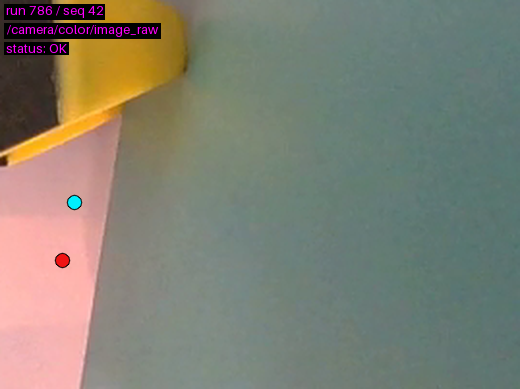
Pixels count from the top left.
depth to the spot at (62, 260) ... 29.3 cm
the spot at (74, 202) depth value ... 28.8 cm
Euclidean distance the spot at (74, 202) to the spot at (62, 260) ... 2.4 cm
